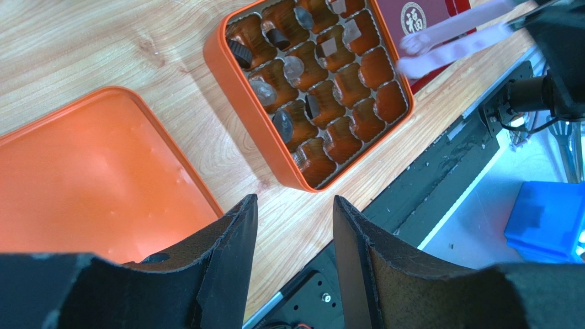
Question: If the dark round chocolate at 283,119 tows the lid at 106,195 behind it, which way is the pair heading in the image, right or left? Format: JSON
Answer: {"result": "right"}

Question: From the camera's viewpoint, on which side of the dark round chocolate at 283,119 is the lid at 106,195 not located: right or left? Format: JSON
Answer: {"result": "right"}

